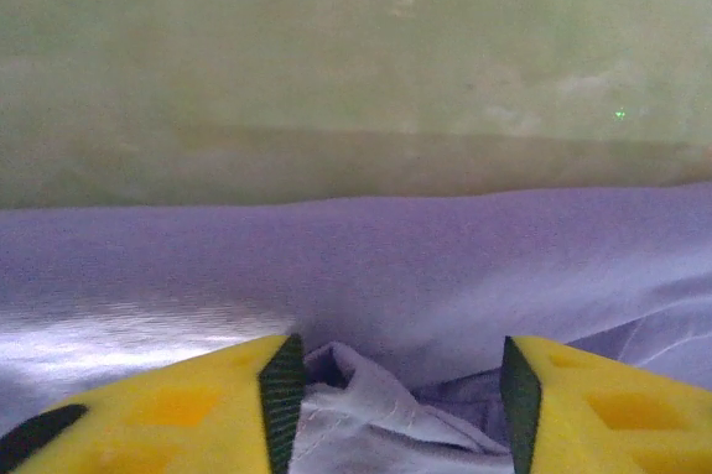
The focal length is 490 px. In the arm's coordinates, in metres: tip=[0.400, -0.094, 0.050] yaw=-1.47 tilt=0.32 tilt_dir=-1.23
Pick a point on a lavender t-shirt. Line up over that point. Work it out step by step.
Lavender t-shirt: pixel (372, 413)
Where the gripper would land: (381, 285)
Gap right in the picture: about -0.005 m
Gap up in the picture: about -0.029 m
Picture right, in the arm's axes = (cos(yaw), sin(yaw)) = (cos(-1.47), sin(-1.47)) = (0.101, -0.995)
Picture up, in the arm's axes = (-sin(yaw), cos(yaw)) = (0.995, 0.101)
Move = gap right * picture right + gap up * picture up = -0.005 * (0.101, -0.995) + (-0.029) * (0.995, 0.101) = (-0.029, 0.002) m
New position = tip + move = (0.400, -0.094) + (-0.029, 0.002) = (0.371, -0.092) m
Length of the move = sqrt((-0.029)^2 + 0.002^2) = 0.029 m
Lined up before the move (within 0.02 m)? 0.029 >= 0.02, so no
